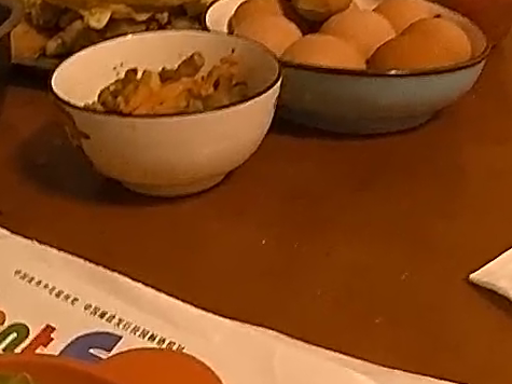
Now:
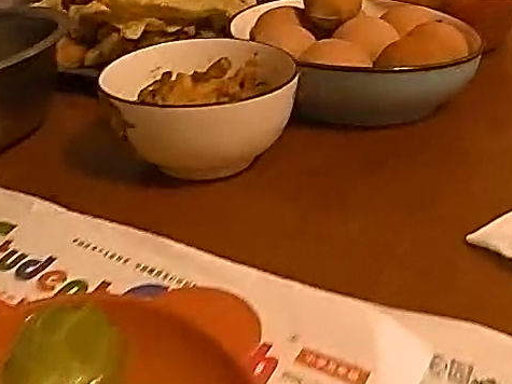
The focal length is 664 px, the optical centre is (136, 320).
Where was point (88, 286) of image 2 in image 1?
[29, 331]
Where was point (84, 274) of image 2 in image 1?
[25, 316]
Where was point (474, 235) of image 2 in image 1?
[478, 274]
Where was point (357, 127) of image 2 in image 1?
[345, 135]
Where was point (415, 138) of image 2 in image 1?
[410, 150]
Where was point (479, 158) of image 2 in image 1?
[481, 175]
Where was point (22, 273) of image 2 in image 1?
out of view
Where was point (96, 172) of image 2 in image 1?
[48, 183]
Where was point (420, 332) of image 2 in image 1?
out of view
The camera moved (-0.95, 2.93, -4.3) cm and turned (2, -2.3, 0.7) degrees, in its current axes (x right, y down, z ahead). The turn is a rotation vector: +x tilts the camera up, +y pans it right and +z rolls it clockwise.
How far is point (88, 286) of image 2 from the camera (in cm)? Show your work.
Same point in image 1: (29, 331)
Lens distortion: small
Without the rotation = (29, 331) rotated by (-2, 2.3, -0.7) degrees = (56, 355)
Shift in y = 355 - 286 = 69 px
Pixels from centre = 355 - 320 = 35 px
Depth = (focal length * move down - pixels from centre * move ahead) / shift = (664 * 2.93 - 35 * (-4.3)) / 69 = (1945.52 - (-150.5)) / 69 = 2096.02 / 69 = 30.4 cm
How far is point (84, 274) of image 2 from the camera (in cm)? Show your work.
Same point in image 1: (25, 316)
Lens distortion: small
Without the rotation = (25, 316) rotated by (-2, 2.3, -0.7) degrees = (52, 340)
Shift in y = 340 - 274 = 66 px
Pixels from centre = 340 - 320 = 20 px
Depth = (focal length * move down - pixels from centre * move ahead) / shift = (664 * 2.93 - 20 * (-4.3)) / 66 = (1945.52 - (-86)) / 66 = 2031.52 / 66 = 30.8 cm
